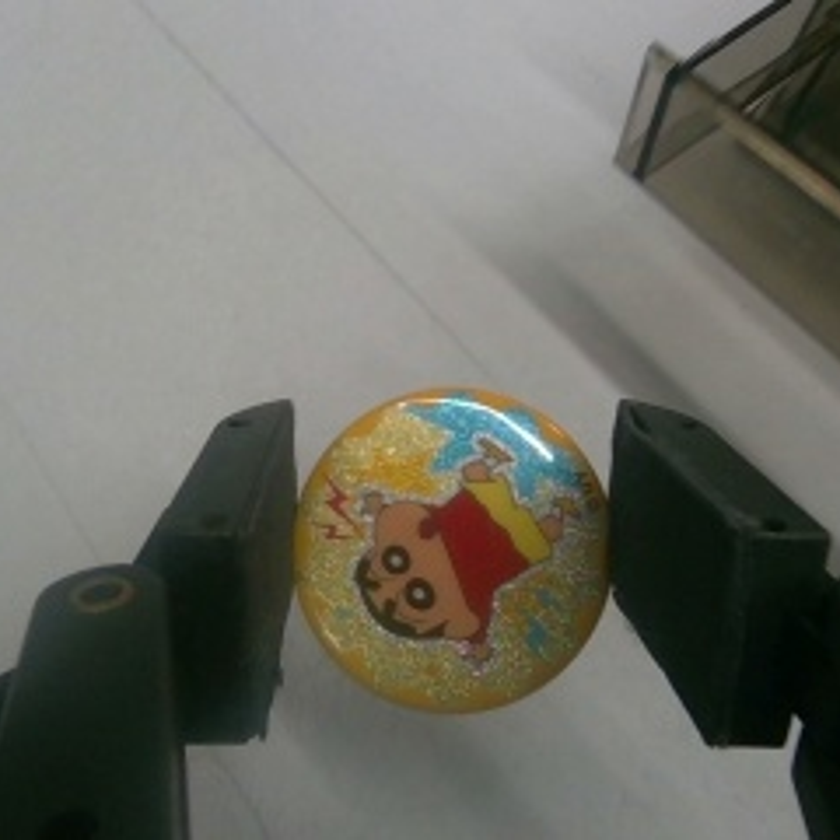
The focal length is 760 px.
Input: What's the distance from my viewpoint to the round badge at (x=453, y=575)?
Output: 8.4 centimetres
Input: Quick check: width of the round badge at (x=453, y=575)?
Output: 3.5 centimetres
